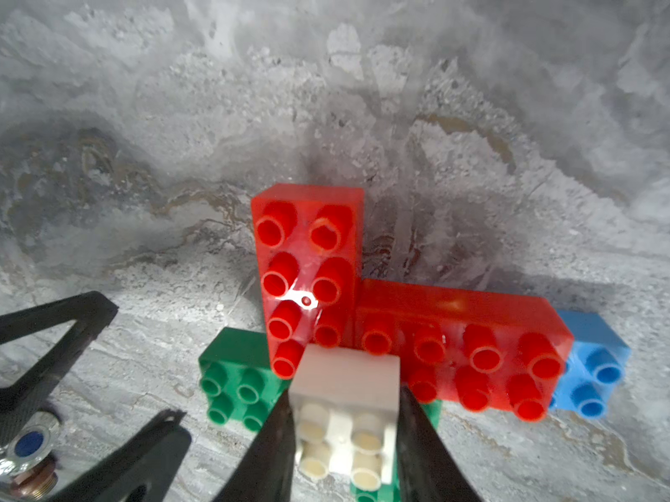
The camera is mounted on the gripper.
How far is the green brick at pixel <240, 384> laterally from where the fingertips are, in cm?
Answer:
Roughly 4.1 cm left for the green brick at pixel <240, 384>.
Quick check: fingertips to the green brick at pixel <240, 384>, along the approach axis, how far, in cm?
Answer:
Approx. 0.9 cm.
